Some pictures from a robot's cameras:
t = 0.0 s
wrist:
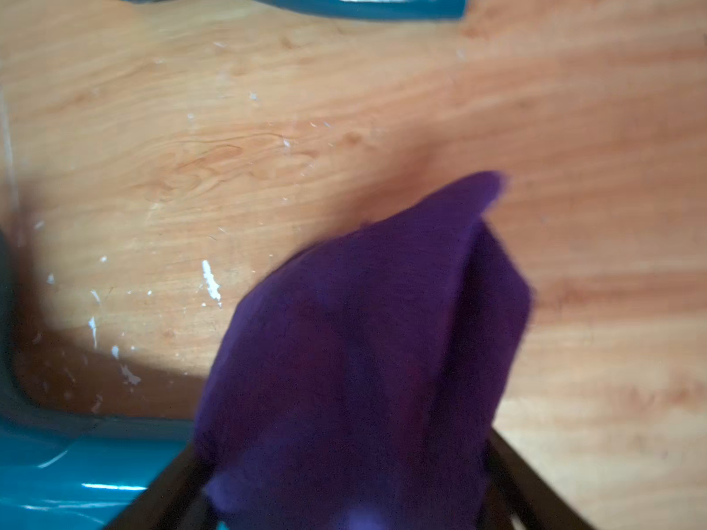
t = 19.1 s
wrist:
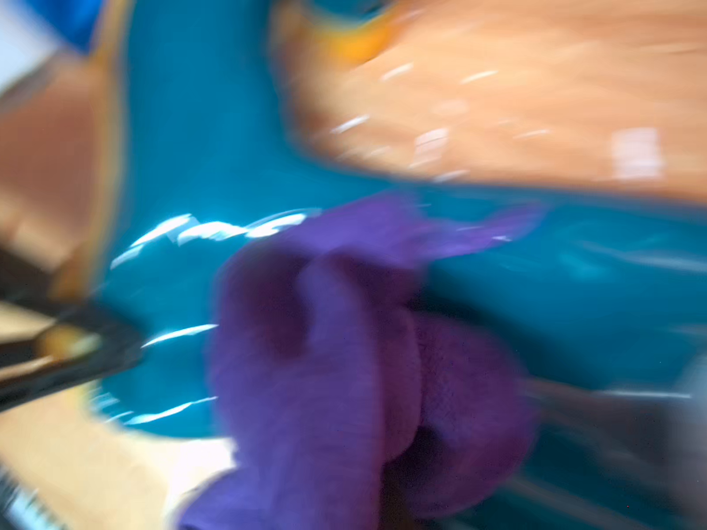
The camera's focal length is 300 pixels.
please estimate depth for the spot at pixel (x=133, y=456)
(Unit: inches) 6.7 inches
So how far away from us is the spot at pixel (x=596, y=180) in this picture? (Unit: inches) 6.2 inches
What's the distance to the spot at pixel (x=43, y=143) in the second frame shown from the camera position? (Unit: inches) 9.8 inches
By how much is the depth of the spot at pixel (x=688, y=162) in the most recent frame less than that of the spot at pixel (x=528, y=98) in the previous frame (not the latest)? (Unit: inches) 1.3 inches
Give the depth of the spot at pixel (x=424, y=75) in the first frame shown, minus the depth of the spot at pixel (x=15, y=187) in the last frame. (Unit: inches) -1.9 inches
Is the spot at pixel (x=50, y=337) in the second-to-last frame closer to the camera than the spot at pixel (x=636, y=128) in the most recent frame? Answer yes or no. no
